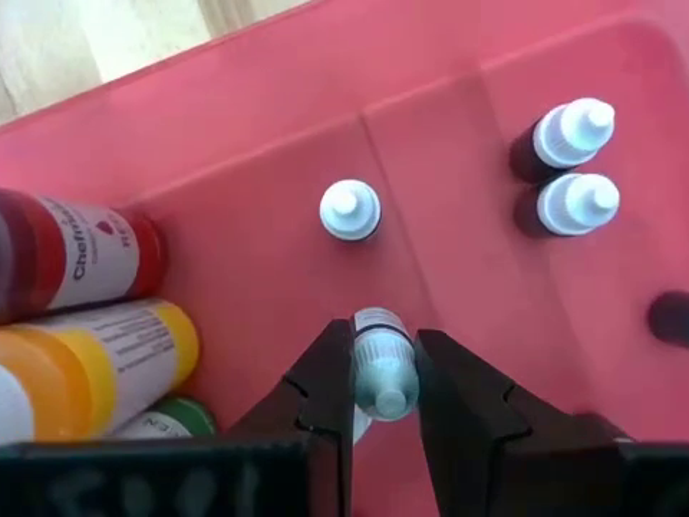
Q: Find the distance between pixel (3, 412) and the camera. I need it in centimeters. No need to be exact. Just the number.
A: 9
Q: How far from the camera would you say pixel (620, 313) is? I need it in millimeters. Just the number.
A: 163
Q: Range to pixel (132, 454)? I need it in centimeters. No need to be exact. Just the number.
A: 3
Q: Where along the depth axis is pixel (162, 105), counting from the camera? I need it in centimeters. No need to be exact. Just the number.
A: 17
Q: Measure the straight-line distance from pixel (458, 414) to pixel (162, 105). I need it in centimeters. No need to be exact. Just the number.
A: 15
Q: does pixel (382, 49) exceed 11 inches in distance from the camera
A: no
